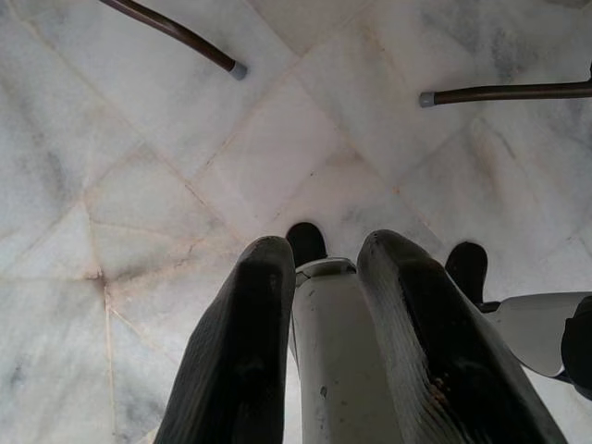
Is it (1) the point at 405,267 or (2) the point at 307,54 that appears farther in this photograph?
(2) the point at 307,54

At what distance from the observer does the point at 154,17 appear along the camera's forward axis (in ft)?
1.783

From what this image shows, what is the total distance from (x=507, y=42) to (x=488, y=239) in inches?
14.39

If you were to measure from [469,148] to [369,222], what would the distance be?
23.1cm

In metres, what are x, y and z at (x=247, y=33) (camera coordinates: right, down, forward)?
(-0.091, -0.329, 0.663)

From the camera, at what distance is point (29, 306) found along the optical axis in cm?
66.0

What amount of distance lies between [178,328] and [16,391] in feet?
0.992

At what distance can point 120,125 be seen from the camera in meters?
0.663

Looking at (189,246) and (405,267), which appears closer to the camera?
(405,267)

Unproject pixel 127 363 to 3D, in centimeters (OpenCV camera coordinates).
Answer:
(-30.6, 25.5, 66.7)

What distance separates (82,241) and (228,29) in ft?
1.490

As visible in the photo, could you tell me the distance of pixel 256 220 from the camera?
671 millimetres

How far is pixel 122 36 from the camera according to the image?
661 mm

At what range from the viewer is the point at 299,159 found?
0.673 metres

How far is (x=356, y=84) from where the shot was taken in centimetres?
67.6

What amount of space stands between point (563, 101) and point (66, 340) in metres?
1.007

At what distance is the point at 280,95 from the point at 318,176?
0.157 m

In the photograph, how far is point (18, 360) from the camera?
661 mm

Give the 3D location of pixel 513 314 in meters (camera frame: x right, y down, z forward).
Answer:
(0.254, 0.112, 0.445)

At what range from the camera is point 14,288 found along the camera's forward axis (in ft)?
2.163
